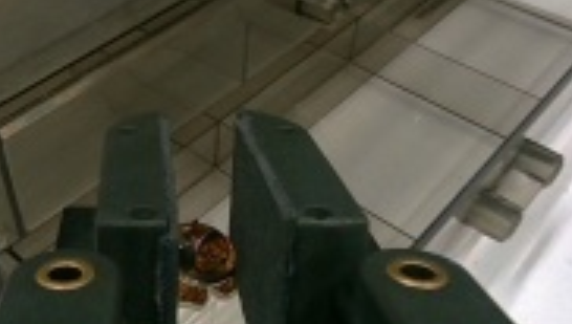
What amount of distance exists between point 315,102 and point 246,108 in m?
0.041

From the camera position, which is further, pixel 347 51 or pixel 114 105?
pixel 347 51

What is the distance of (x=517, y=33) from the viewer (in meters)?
0.278

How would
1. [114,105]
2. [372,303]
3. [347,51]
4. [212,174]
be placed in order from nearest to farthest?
[372,303] → [114,105] → [212,174] → [347,51]

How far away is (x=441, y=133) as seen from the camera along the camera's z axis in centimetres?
23.2

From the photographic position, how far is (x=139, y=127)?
0.107m

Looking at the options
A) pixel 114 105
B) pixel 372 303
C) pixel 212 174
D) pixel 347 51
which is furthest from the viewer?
pixel 347 51

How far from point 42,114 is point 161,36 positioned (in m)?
0.033

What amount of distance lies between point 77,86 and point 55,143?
0.013 m

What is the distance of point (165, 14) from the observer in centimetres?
14.3

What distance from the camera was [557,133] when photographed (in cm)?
24.0

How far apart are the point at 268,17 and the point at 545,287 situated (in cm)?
10.1

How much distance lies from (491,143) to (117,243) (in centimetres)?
18.5

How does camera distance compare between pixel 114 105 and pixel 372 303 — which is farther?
pixel 114 105

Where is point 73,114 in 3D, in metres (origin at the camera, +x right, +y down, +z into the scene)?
(-0.042, -0.010, 0.132)

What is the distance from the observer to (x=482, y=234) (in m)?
0.205

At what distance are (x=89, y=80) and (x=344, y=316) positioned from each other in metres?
0.083

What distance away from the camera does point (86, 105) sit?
0.438 feet

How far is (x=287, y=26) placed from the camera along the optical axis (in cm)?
18.6

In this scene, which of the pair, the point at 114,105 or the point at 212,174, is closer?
the point at 114,105

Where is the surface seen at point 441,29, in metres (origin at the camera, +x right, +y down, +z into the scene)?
(0.056, -0.049, 0.274)

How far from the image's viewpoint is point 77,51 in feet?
0.413

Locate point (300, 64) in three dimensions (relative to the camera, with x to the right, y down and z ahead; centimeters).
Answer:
(0.3, -2.8, 20.5)
